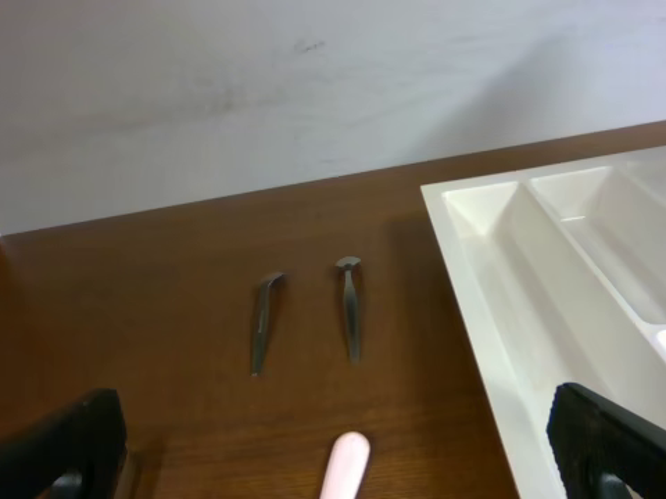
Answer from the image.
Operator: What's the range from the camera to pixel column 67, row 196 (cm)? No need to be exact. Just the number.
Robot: 64
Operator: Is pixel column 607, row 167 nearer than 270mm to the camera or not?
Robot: No.
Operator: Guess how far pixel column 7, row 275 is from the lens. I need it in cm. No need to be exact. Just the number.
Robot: 56
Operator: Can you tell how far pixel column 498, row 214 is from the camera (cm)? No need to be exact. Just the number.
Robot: 42
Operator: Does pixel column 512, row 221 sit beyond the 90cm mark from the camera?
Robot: No.
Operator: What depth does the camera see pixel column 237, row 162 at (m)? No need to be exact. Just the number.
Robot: 0.61
